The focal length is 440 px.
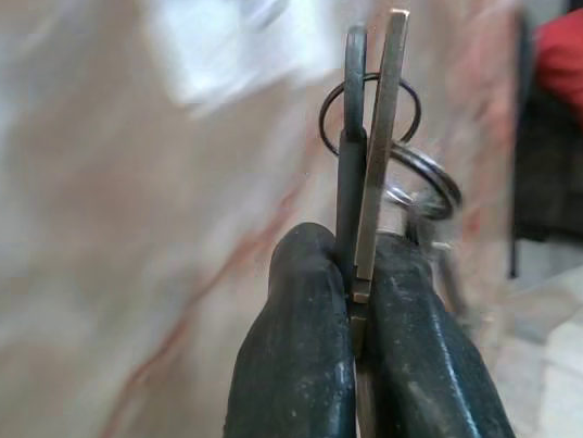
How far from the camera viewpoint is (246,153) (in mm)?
183

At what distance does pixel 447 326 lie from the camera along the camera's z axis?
0.06 meters

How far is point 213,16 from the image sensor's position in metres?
0.16

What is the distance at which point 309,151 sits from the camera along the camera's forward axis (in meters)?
0.22

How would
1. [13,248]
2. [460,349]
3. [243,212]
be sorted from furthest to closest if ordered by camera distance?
[243,212] → [13,248] → [460,349]

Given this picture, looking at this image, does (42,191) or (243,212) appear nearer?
(42,191)

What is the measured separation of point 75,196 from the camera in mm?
129

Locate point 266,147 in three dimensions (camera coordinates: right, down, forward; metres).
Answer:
(-0.011, -0.032, 0.192)

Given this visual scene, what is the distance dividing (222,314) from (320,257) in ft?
0.39

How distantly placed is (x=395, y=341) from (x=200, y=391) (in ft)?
0.46

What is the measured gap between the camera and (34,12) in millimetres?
115

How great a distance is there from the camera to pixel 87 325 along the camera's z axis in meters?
0.14

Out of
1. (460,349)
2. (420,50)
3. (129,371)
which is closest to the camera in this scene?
(460,349)

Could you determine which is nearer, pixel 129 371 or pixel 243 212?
pixel 129 371

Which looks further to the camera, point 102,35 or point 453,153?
point 453,153

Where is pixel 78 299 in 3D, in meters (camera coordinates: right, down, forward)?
(-0.065, 0.024, 0.134)

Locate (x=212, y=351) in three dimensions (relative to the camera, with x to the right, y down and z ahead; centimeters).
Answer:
(-3.3, 5.6, 18.3)

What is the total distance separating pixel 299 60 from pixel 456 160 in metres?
0.26

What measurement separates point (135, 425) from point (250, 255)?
0.08 m

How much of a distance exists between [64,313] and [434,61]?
0.31 m

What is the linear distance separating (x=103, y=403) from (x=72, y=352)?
0.02m

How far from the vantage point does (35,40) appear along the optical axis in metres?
0.12

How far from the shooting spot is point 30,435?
0.13 metres
